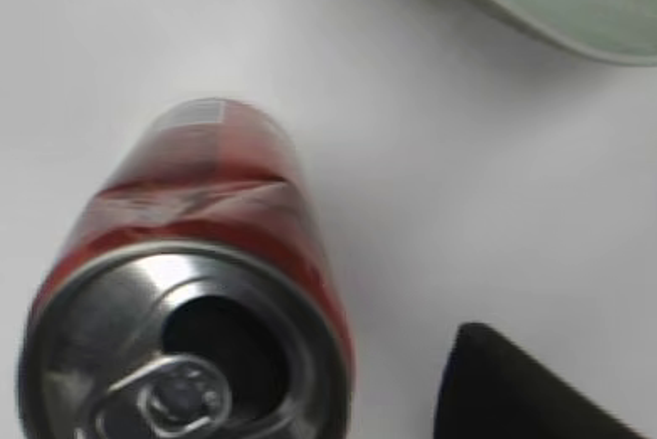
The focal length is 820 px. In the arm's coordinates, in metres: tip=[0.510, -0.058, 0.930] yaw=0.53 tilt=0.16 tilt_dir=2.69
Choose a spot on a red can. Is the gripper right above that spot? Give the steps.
Red can: at (187, 362)
Where the gripper would land: (212, 387)
Gap right in the picture ≈ -0.004 m
Gap up in the picture ≈ 0.005 m
Picture right, in the arm's axes = (cos(yaw), sin(yaw)) = (cos(0.53), sin(0.53)) = (0.863, 0.506)
Picture up, in the arm's axes = (-sin(yaw), cos(yaw)) = (-0.506, 0.863)
Move = gap right × picture right + gap up × picture up = -0.004 × (0.863, 0.506) + 0.005 × (-0.506, 0.863) = (-0.006, 0.002) m
Target = tip + move = (0.510, -0.058) + (-0.006, 0.002) = (0.504, -0.056) m
Length of the move = √((-0.006)² + 0.002²) = 0.006 m
Lined up (within 0.02 m)? 0.006 < 0.02, so yes
